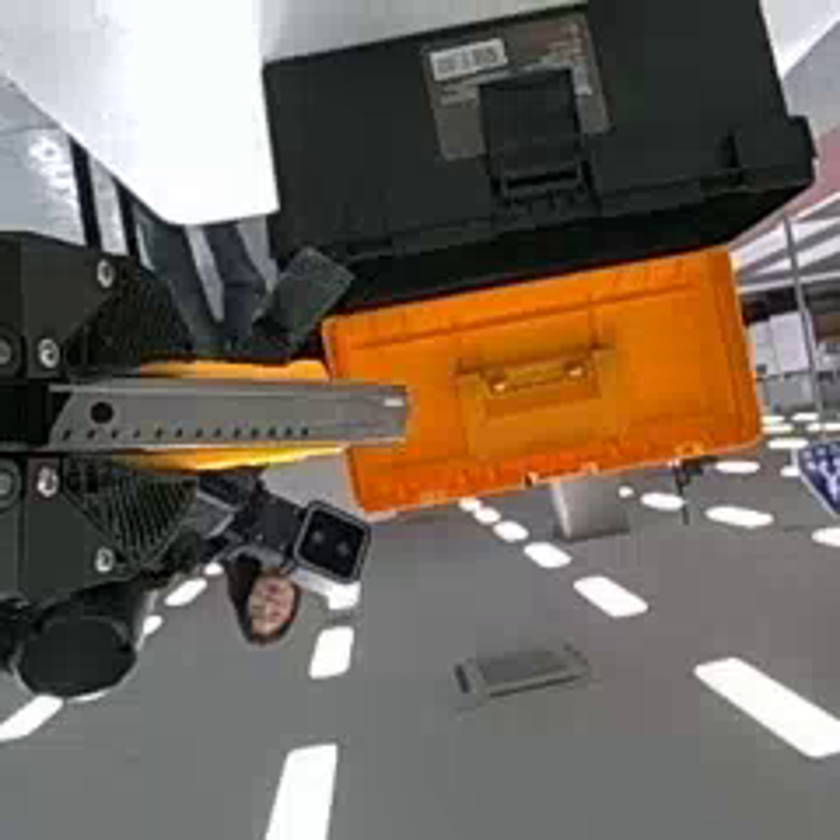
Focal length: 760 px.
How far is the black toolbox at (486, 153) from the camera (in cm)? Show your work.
True size ≈ 32.7 cm
Edges: (280, 191), (783, 100)
Apparent size = sqrt((783 - 280)^2 + (191 - 100)^2) = 511 px
Depth = focal length * true size / apparent size = 760 * 32.7 / 511 = 48.6 cm
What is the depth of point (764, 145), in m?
0.473
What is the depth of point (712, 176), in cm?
47.7
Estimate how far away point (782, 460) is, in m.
9.361
